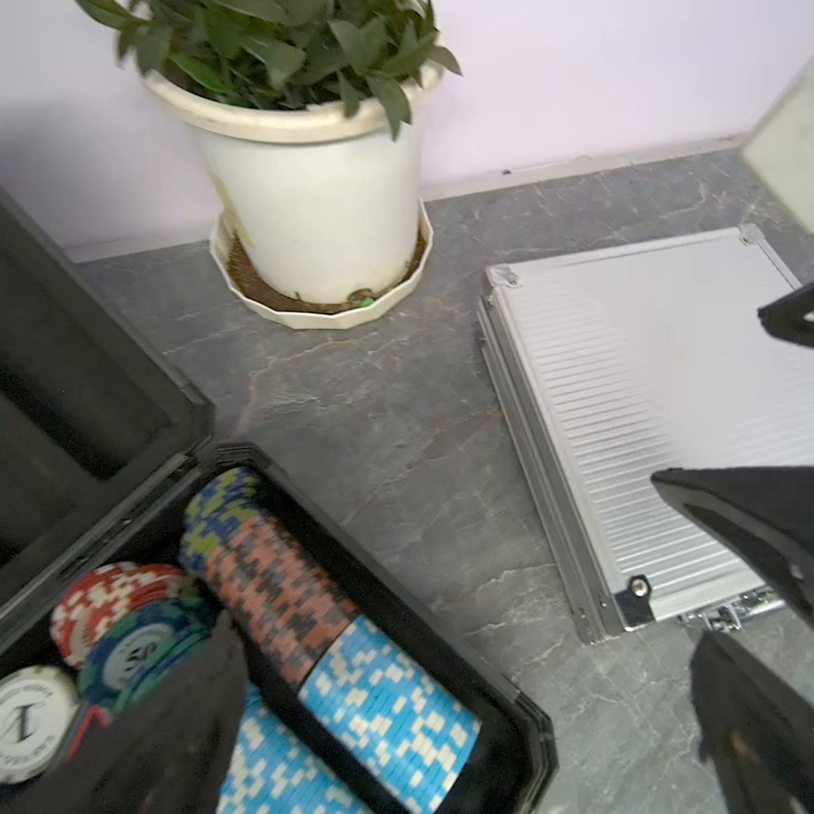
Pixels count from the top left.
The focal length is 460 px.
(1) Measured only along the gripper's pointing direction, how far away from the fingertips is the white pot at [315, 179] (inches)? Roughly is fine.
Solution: Approximately 8 inches
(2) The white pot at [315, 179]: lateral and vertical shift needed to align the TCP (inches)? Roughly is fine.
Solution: 3 inches to the left, then 3 inches up
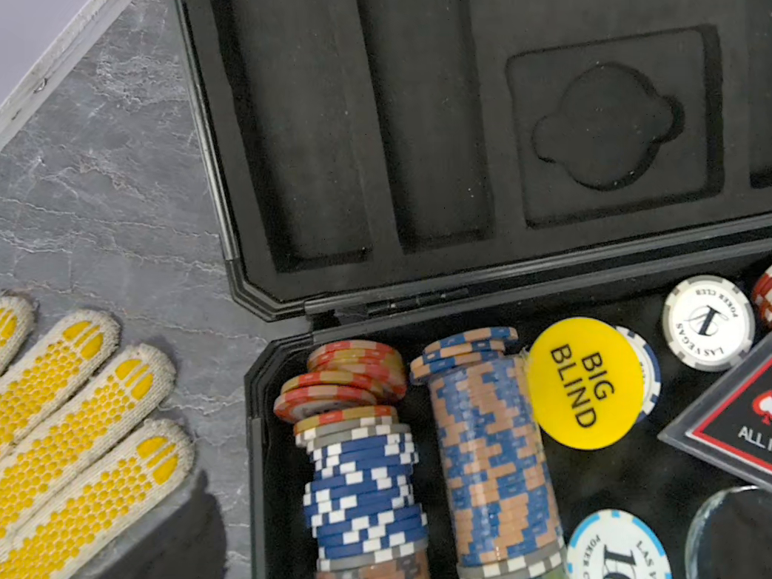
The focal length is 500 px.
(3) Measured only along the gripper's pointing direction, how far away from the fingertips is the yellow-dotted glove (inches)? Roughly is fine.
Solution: Approximately 3 inches
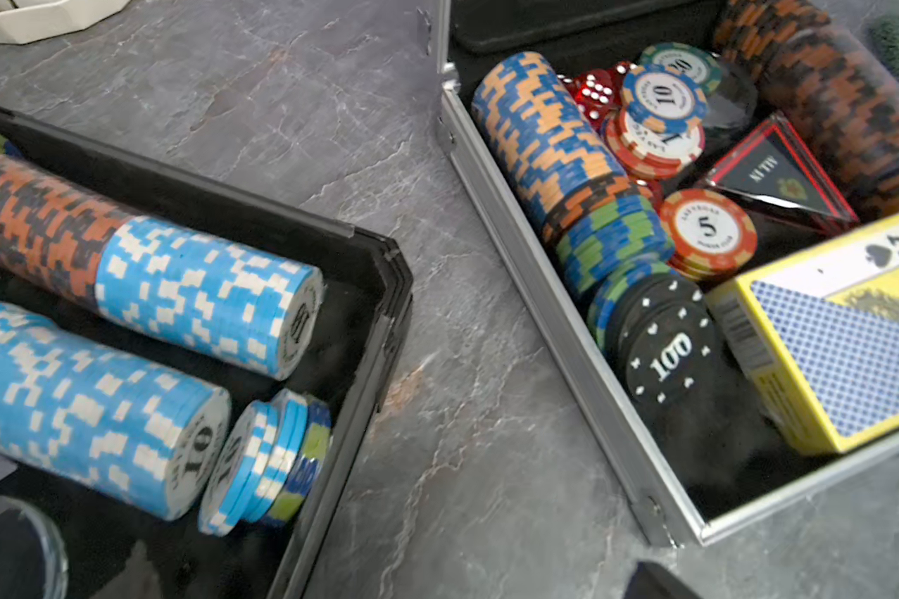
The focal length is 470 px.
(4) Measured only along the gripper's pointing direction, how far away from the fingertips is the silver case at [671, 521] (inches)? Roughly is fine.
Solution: Approximately 2 inches
